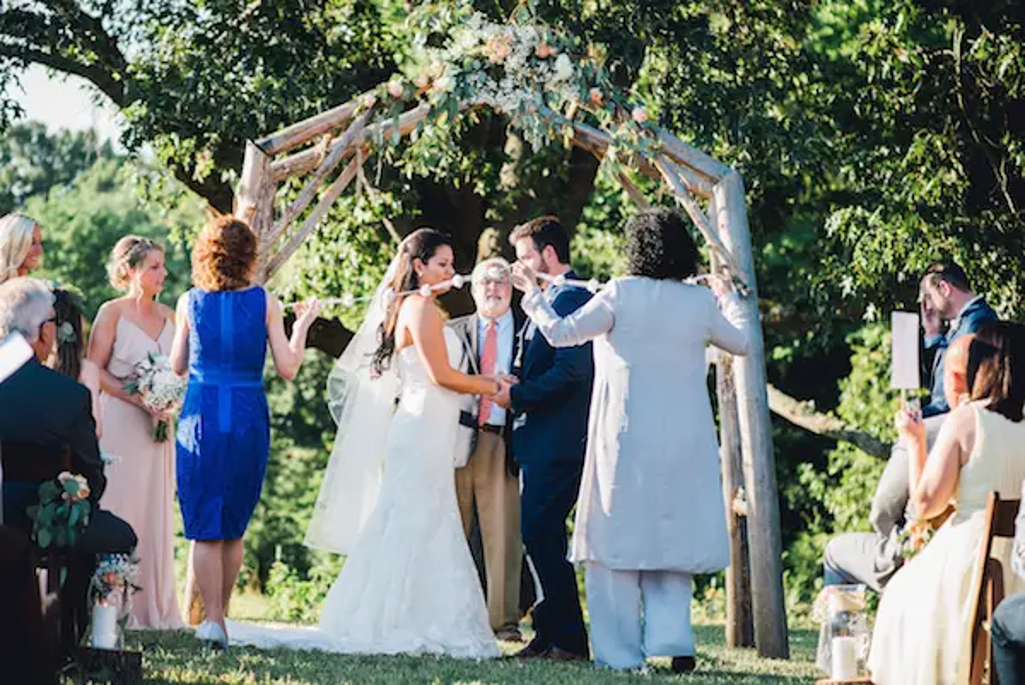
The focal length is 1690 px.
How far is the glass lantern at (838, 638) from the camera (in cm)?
649.2
